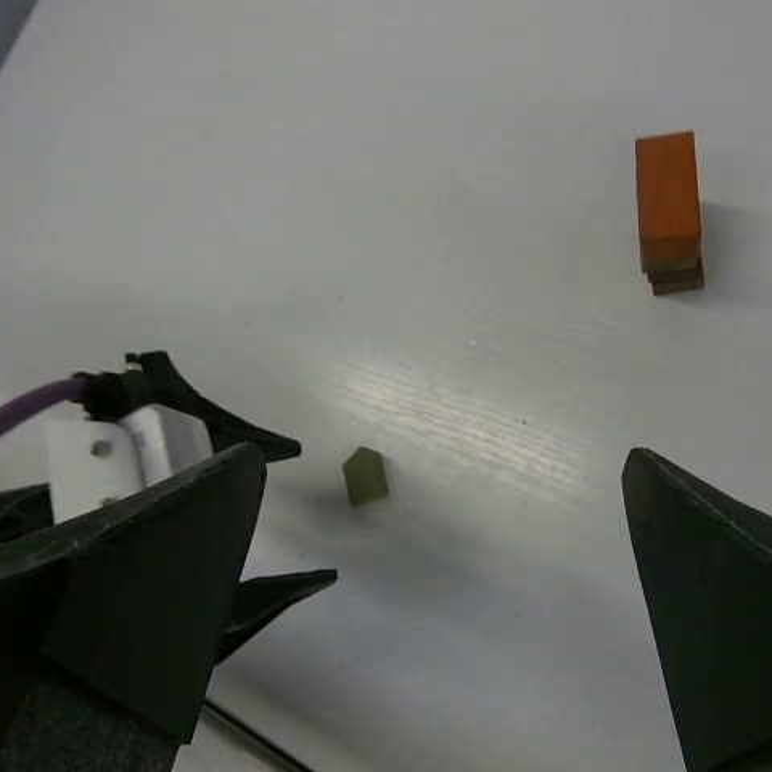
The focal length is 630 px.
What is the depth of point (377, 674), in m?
0.380
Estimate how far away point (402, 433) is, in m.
0.414
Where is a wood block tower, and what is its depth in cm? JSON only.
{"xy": [671, 211], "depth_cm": 31.8}
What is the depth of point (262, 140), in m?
0.513
